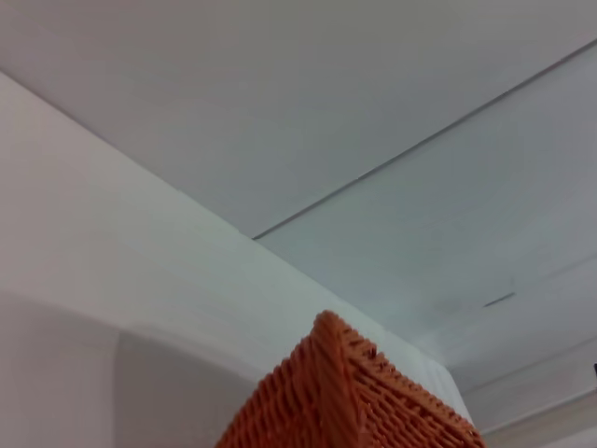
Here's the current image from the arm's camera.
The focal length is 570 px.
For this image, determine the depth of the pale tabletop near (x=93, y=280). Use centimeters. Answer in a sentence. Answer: It's roughly 29.2 cm from the lens.
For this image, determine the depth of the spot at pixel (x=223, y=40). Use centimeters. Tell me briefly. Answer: Looks like 33.0 cm.
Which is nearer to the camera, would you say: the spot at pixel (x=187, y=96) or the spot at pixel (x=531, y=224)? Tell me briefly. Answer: Closer: the spot at pixel (x=187, y=96)
